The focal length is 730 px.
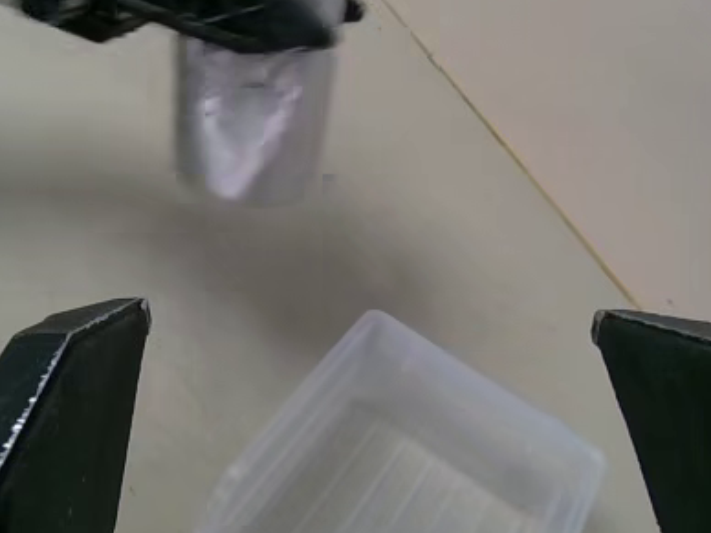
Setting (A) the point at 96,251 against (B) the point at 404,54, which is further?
(B) the point at 404,54

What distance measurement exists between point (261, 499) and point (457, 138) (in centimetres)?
26.8

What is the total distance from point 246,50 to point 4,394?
17.0 cm

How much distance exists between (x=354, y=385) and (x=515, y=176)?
19.5cm

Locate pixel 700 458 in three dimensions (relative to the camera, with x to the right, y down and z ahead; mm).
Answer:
(38, 21, 82)

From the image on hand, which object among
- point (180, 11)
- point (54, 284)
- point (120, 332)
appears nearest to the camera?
point (120, 332)

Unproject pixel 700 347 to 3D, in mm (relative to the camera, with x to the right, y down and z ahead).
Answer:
(37, 9, 81)

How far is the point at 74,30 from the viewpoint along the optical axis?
0.752 ft

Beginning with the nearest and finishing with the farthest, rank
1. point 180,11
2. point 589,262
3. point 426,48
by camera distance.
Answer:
point 180,11, point 589,262, point 426,48

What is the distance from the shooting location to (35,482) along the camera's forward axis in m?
0.064

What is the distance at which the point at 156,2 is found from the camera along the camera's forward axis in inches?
8.33

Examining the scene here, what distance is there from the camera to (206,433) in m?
0.266

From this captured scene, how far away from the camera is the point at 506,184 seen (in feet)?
1.404

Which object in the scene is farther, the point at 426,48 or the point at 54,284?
the point at 426,48

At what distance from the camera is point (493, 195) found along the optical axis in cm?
41.7

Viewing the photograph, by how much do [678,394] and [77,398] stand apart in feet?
0.219

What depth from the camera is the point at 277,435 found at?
0.900ft

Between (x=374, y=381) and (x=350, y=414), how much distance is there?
0.76 inches

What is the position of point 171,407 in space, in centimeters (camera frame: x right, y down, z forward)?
(-6.9, 5.2, 26.9)

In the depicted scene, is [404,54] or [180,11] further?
[404,54]

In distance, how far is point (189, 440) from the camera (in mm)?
261

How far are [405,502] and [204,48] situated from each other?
6.90 inches

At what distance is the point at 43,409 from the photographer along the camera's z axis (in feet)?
0.216
